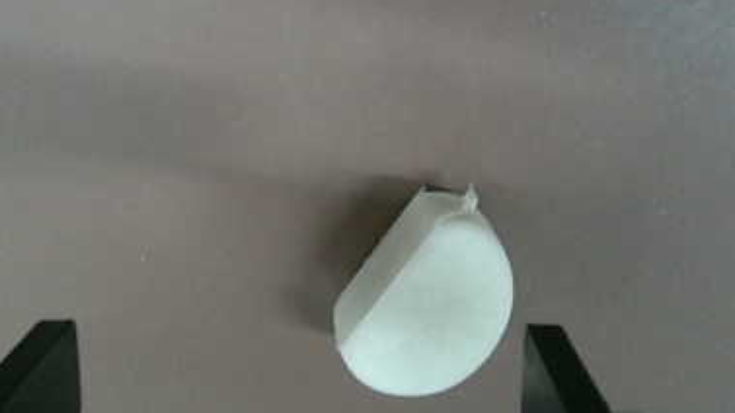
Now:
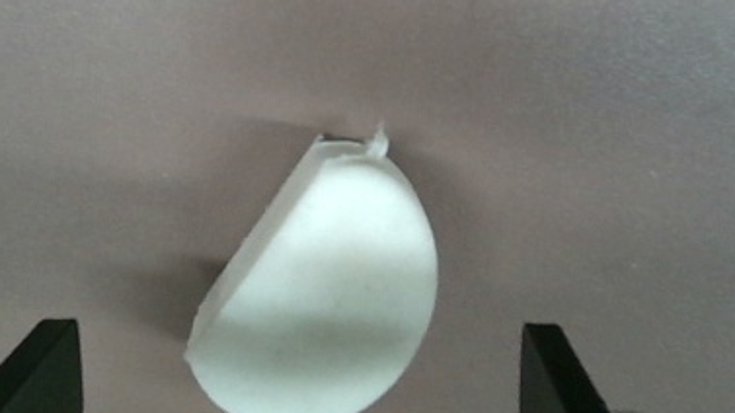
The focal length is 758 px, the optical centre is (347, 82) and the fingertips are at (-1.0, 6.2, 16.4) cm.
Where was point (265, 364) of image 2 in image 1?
[393, 354]
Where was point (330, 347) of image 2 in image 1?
[438, 343]
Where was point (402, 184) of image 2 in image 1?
[489, 231]
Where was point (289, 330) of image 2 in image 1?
[410, 332]
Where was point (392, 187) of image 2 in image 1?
[482, 235]
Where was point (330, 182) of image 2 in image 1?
[440, 234]
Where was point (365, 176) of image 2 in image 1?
[463, 228]
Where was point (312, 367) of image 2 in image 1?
[427, 356]
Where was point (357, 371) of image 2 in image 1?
[457, 358]
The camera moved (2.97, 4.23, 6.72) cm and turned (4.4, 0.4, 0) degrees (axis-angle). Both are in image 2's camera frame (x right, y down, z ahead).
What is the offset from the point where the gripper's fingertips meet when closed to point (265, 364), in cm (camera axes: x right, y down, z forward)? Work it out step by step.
Same point in image 1: (393, 354)
Lens distortion: small
Without the rotation = (393, 354) rotated by (-4.4, -0.4, 0) degrees = (389, 422)
Disparity in x = 389 − 265 = 124 px
Pixels from centre = 389 − 347 = 42 px
Depth = (focal length × move right − pixels from centre × move ahead) / disparity = (758 × 2.97 − 42 × 6.72) / 124 = (2251.26 − 282.24) / 124 = 1969.02 / 124 = 15.9 cm
Right of the camera = (x − centre x) × depth / focal length = (265 − 347) × 15.9 / 758 = -1.7 cm
Down from the camera = (y − centre y) × depth / focal length = (364 − 82) × 15.9 / 758 = 5.9 cm
From the fingertips = (right, down, depth) − fingertips = (-1.7, 5.9, 15.9) − (-1.0, 6.2, 16.4) = (-0.7, -0.3, -0.5) cm
Between the fingers? yes
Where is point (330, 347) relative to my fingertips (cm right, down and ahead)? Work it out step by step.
Same point in image 1: (438, 343)
Lens distortion: small
Without the rotation = (438, 343) rotated by (-4.4, -0.4, 0) degrees = (435, 410)
Disparity in x = 435 − 330 = 105 px
Pixels from centre = 435 − 347 = 88 px
Depth = (focal length × move right − pixels from centre × move ahead) / disparity = (758 × 2.97 − 88 × 6.72) / 105 = (2251.26 − 591.36) / 105 = 1659.9 / 105 = 15.8 cm
Right of the camera = (x − centre x) × depth / focal length = (330 − 347) × 15.8 / 758 = -0.4 cm
Down from the camera = (y − centre y) × depth / focal length = (347 − 82) × 15.8 / 758 = 5.5 cm
From the fingertips = (right, down, depth) − fingertips = (-0.4, 5.5, 15.8) − (-1.0, 6.2, 16.4) = (0.6, -0.7, -0.6) cm
Between the fingers? yes
